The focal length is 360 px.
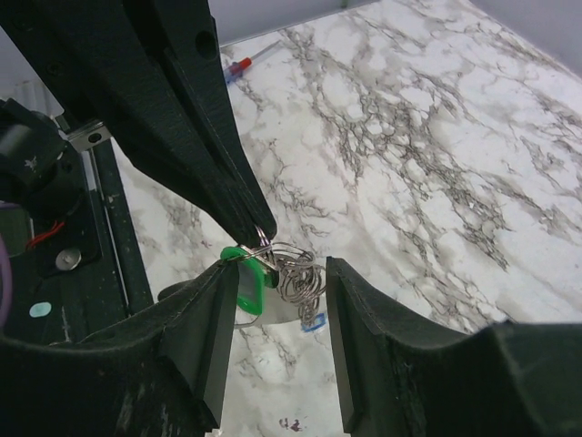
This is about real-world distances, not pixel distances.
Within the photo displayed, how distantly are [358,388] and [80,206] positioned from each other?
18.83 inches

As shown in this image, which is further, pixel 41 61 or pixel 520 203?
pixel 520 203

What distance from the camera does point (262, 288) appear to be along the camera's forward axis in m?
0.15

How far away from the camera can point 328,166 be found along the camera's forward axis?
48.7 centimetres

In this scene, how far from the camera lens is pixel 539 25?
599mm

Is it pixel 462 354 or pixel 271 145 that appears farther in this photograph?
pixel 271 145

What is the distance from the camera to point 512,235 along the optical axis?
1.396 feet

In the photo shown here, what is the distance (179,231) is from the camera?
44.3 cm

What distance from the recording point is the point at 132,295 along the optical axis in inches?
16.03

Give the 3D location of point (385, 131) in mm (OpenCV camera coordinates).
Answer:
(133, -130, 517)

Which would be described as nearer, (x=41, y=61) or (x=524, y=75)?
(x=41, y=61)

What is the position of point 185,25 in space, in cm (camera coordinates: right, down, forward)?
(-3.6, -6.5, 11.8)

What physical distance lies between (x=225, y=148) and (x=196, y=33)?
0.133ft

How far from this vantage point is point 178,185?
161 mm

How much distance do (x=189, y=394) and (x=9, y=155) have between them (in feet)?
1.21

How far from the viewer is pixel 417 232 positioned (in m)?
0.43

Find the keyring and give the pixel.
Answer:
(296, 269)

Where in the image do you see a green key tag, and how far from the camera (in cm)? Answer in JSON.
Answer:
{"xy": [246, 284], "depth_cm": 15.5}

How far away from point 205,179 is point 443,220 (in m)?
0.37
